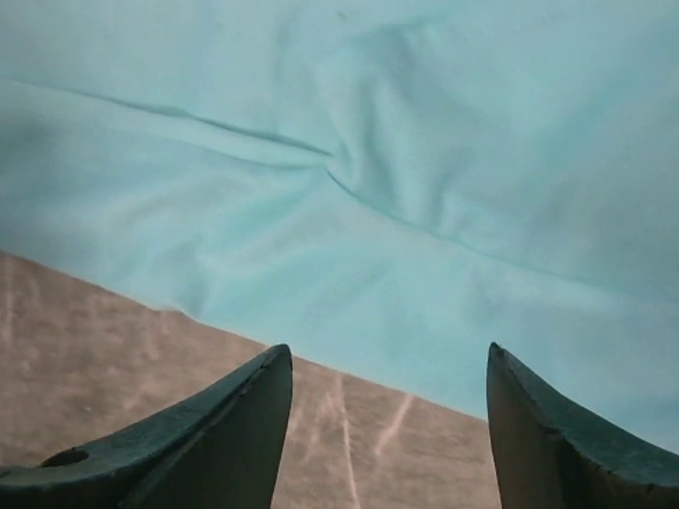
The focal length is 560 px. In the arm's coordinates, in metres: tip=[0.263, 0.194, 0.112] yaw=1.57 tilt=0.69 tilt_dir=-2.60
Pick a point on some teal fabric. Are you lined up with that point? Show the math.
Teal fabric: at (387, 166)
Spot straight below the gripper: (490, 269)
Error right in the picture: about -0.048 m
Error up in the picture: about 0.042 m
Picture right, in the arm's axes = (cos(yaw), sin(yaw)) = (cos(1.57), sin(1.57)) = (0.001, 1.000)
Picture up, in the arm's axes = (-sin(yaw), cos(yaw)) = (-1.000, 0.001)
Move = error right * picture right + error up * picture up = -0.048 * (0.001, 1.000) + 0.042 * (-1.000, 0.001) = (-0.042, -0.048) m
New position = tip + move = (0.263, 0.194) + (-0.042, -0.048) = (0.221, 0.146) m
Distance to move = sqrt((-0.042)^2 + (-0.048)^2) = 0.064 m
Lined up (within 0.02 m)? 0.064 >= 0.02, so no
